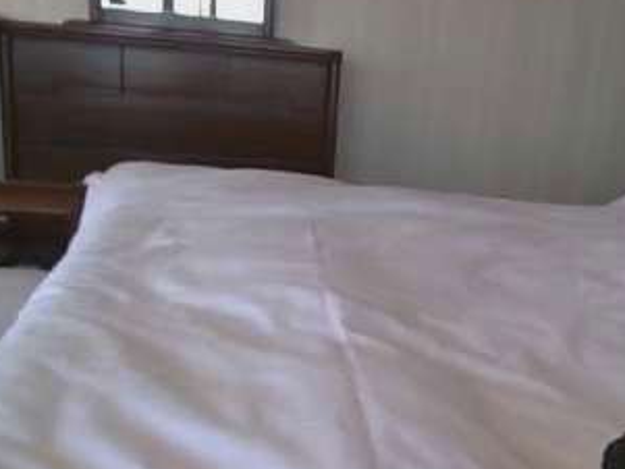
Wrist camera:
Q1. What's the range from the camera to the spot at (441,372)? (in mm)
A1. Roughly 646 mm.

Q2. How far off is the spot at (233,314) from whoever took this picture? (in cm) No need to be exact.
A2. Roughly 80 cm.

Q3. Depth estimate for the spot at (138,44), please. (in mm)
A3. Roughly 2952 mm.

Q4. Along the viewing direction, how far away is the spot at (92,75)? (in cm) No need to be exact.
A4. Roughly 296 cm.

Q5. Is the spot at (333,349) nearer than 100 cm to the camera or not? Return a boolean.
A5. True

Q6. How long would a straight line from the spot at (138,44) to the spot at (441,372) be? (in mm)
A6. Roughly 2519 mm.

